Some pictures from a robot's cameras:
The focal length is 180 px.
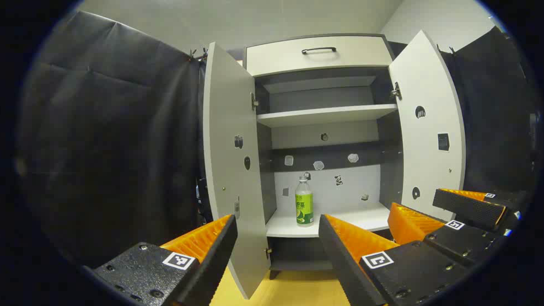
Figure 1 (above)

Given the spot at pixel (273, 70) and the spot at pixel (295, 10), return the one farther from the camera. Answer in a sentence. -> Of the spot at pixel (273, 70) and the spot at pixel (295, 10), the one with the larger depth is the spot at pixel (295, 10).
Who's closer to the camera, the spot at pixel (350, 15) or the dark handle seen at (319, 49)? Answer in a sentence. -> From the camera's viewpoint, the closer of the spot at pixel (350, 15) and the dark handle seen at (319, 49) is the dark handle seen at (319, 49).
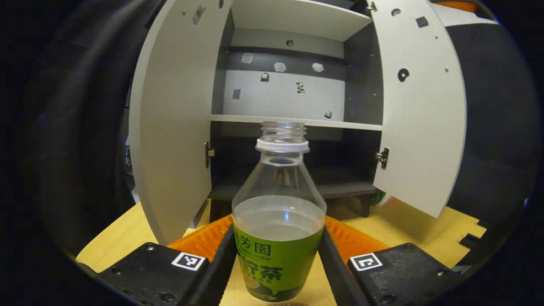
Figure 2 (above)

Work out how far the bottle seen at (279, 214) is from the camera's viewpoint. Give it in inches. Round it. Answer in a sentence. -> Seen from the camera, the bottle seen at (279, 214) lies at a depth of 4 in.
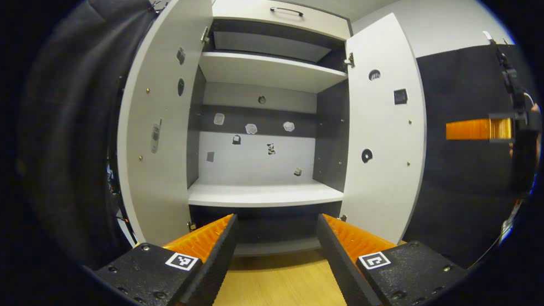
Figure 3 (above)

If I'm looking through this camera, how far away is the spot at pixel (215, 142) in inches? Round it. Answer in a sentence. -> From where the picture was taken, the spot at pixel (215, 142) is about 25 in away.
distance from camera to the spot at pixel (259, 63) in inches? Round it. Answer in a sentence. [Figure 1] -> The camera sees the spot at pixel (259, 63) at a depth of 21 in.
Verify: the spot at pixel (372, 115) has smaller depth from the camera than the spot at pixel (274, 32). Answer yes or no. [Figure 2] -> yes
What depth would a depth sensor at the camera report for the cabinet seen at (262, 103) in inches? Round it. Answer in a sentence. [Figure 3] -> In camera coordinates, the cabinet seen at (262, 103) has a depth of 26 in.
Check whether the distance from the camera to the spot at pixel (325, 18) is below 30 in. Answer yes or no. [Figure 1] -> no
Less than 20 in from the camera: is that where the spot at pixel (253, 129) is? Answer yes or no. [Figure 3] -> no
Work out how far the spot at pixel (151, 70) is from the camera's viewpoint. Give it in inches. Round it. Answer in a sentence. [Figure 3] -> The depth of the spot at pixel (151, 70) is 6 in.
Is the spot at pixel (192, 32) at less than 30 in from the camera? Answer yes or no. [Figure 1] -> no
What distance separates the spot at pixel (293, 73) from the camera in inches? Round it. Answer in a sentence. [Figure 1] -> The depth of the spot at pixel (293, 73) is 20 in.
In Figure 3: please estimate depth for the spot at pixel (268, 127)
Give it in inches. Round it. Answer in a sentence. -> The spot at pixel (268, 127) lies at roughly 27 in from the camera.
